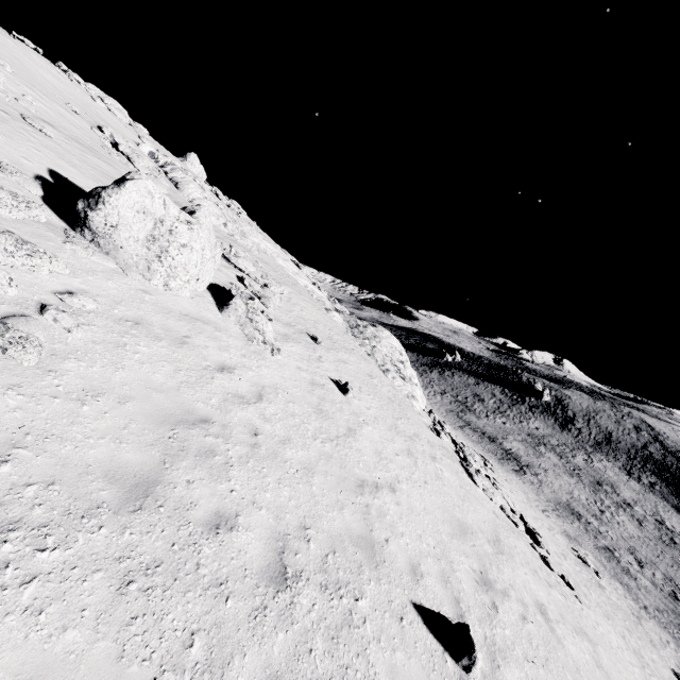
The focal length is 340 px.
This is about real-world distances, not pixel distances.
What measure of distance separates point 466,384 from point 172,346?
76392mm

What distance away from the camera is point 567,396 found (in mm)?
78500

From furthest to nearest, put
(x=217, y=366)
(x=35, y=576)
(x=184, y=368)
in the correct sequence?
(x=217, y=366) → (x=184, y=368) → (x=35, y=576)

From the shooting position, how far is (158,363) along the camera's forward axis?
6910 millimetres

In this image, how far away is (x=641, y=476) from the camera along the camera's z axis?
5831cm

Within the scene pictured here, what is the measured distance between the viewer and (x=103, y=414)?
16.8ft

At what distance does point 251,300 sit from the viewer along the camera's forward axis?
1174 cm

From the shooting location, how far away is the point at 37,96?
14.7 m

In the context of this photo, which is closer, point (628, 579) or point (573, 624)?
point (573, 624)

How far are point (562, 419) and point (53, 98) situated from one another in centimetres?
8561

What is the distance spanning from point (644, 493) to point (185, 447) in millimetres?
72890

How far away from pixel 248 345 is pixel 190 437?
4727 millimetres

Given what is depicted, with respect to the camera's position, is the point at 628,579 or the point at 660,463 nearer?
the point at 628,579

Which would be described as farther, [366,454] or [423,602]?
[366,454]

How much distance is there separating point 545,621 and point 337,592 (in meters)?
7.45

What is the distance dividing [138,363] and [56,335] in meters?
1.32

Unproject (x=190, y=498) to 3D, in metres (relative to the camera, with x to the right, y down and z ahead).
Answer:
(-2.16, 2.30, 4.92)

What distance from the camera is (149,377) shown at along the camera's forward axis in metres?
6.41

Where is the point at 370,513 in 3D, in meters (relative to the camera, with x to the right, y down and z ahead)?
(0.66, 3.80, 7.43)

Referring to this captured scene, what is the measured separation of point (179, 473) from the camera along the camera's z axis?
5.14 meters

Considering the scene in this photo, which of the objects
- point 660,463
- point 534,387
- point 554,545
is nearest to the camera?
point 554,545

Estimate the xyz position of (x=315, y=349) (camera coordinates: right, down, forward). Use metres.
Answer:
(-1.08, 0.39, 14.66)

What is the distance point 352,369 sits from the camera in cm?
1602
